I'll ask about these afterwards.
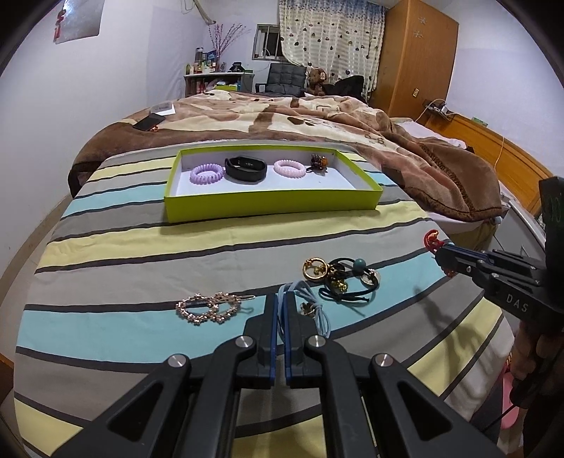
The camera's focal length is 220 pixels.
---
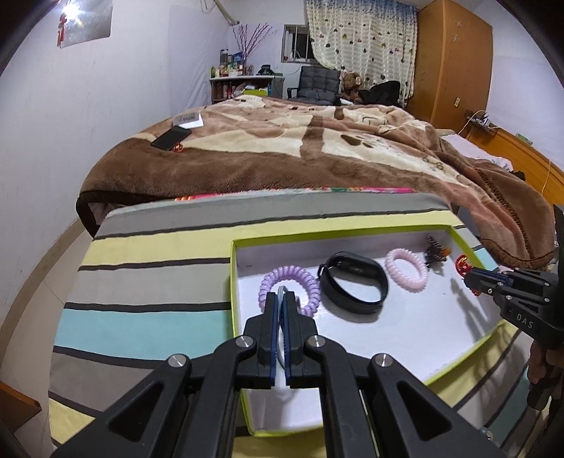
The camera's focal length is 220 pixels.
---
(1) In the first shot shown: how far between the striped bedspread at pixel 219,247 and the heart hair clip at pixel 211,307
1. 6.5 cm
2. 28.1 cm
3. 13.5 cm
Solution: 1
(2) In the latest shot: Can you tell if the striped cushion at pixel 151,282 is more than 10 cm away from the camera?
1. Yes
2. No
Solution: 1
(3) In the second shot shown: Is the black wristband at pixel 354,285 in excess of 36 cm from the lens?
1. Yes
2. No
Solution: 2
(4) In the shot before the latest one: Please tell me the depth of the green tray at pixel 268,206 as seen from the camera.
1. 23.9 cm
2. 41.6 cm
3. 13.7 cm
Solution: 1
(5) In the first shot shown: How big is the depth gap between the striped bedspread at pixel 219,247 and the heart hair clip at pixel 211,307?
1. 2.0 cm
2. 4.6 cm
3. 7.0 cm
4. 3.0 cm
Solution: 2
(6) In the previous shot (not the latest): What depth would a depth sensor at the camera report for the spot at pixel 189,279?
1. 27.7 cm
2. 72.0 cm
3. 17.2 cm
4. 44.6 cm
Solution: 3
